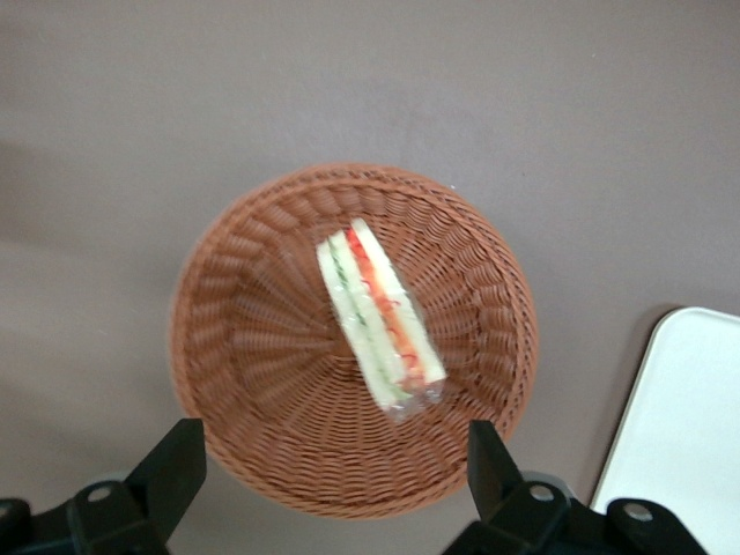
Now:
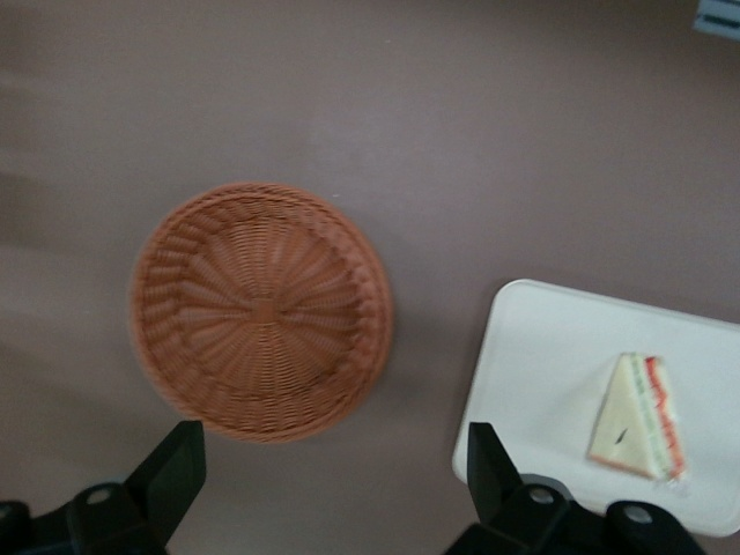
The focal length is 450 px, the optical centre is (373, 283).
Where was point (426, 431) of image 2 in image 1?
hidden
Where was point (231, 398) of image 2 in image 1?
[300, 454]
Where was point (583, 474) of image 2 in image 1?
out of view
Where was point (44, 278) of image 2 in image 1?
[47, 285]
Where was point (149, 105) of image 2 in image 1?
[201, 52]
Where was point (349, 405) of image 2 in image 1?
hidden
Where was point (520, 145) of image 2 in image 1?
[706, 127]
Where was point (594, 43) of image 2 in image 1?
out of view
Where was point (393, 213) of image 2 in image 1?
[528, 213]
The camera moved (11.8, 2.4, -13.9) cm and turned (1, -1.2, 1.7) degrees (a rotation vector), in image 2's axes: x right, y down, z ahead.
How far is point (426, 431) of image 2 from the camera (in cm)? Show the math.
Match in image 1: hidden, so can't triangulate
Estimated depth ≈ 56.0 cm
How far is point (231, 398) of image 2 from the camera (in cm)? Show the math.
Match in image 1: (300, 454)
Lens distortion: small
With the camera's turn undone = (300, 454) rotated by (-1, 1.2, -1.7) degrees = (314, 464)
Disparity in x = 314 - 231 = 83 px
Pixels from centre = 314 - 373 = -59 px
Depth = (focal length × move right - pixels from centre × move ahead) / disparity = (450 × 11.8 - (-59) × (-13.9)) / 83 = (5310 - 820.1) / 83 = 4489.9 / 83 = 54.1 cm
